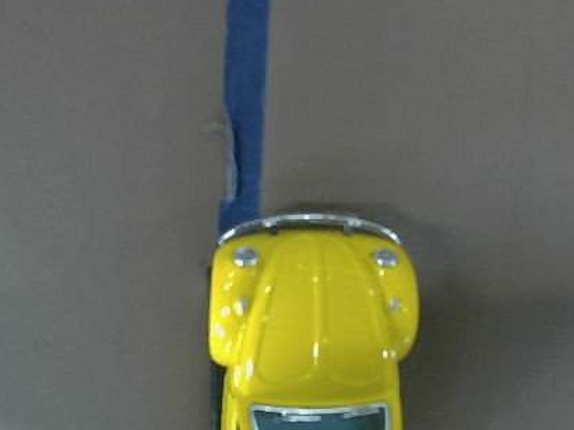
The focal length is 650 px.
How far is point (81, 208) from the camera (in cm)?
15.3
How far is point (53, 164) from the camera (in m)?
0.151
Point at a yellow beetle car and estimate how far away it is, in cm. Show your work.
Location: (314, 295)
Edge pixels: (221, 411), (400, 411)
Span in the image = 400 − 221 = 179 px
Actual span ≈ 3.8 cm
Depth = focal length × actual span / span in the image = 650 × 3.8 / 179 = 13.8 cm
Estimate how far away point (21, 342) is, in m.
0.159
